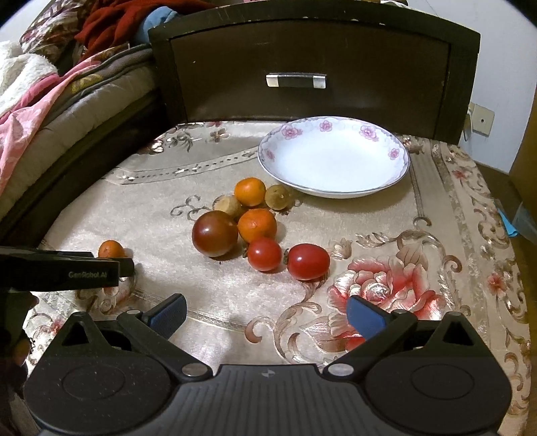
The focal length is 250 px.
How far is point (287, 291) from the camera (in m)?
0.196
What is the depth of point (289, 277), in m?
0.205
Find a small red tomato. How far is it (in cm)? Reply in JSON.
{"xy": [308, 261], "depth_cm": 18.7}
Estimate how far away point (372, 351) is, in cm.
6.2
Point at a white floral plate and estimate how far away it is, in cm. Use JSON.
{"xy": [323, 156], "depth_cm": 30.4}
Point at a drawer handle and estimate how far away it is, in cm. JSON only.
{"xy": [275, 79], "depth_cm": 31.6}
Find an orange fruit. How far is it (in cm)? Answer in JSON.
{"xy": [258, 223], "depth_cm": 21.4}
